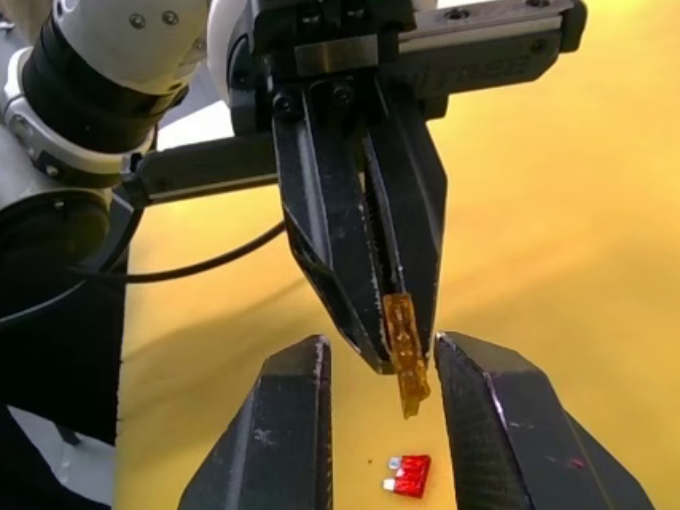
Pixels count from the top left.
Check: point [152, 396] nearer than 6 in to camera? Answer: no
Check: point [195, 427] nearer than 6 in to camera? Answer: no
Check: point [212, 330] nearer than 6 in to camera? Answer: no
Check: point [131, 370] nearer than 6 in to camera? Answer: no
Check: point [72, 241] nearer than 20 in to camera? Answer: yes
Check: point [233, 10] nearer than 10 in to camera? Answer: yes
